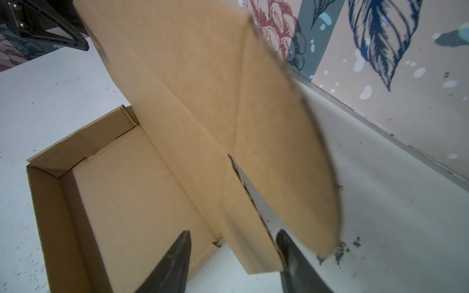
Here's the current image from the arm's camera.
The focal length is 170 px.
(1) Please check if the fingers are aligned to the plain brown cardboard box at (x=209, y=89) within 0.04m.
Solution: no
